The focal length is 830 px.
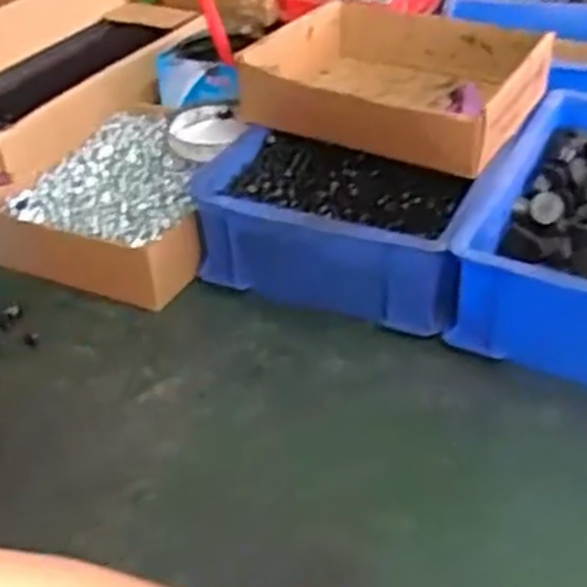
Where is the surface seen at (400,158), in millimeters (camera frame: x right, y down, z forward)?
(84, -104, 639)

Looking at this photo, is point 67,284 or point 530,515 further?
point 67,284

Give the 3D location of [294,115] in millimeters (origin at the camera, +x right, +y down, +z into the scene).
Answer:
(2, -143, 672)

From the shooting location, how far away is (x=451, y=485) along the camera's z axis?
48.4cm

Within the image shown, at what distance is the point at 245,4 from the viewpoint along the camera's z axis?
907 mm

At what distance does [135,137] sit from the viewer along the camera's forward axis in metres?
0.752

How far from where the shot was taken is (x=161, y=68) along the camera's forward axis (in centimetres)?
76.2

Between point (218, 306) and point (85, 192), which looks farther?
point (85, 192)

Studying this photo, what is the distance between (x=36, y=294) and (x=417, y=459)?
12.91 inches

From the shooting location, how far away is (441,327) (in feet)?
1.890

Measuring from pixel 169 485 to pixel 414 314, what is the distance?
0.674ft

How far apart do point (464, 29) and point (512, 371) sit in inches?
13.45

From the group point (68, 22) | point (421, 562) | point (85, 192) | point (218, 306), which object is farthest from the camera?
point (68, 22)

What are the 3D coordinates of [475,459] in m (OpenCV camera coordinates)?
(0.112, 0.103, 0.498)

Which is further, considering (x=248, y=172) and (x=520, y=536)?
(x=248, y=172)

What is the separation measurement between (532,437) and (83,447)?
28.0cm

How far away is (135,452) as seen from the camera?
1.690 ft

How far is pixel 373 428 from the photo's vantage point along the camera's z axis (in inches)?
20.53

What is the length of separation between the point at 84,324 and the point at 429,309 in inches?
9.99

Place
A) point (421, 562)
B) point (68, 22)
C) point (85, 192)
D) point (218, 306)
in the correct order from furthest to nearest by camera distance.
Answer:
point (68, 22) > point (85, 192) > point (218, 306) > point (421, 562)

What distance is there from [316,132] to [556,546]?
1.236 ft

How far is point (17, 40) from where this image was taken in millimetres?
825

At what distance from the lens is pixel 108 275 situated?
0.634 meters
